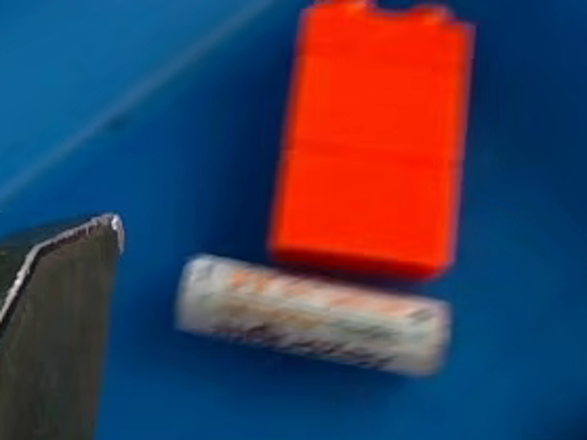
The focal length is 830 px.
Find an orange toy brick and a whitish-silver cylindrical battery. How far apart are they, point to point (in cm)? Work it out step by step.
Orange toy brick: pixel (375, 137), depth ≈ 16.9 cm
Whitish-silver cylindrical battery: pixel (230, 300), depth ≈ 16.4 cm
Difference in the image plane ≈ 4.4 cm
Depth difference = 16.9 - 16.4 = 0.5 cm
Distance = √(difference in the image plane² + depth difference²) = √(4.4² + 0.5²) = 4.4 cm
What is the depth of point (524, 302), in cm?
17.8
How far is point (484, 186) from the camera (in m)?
0.186
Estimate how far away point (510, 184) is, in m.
0.186
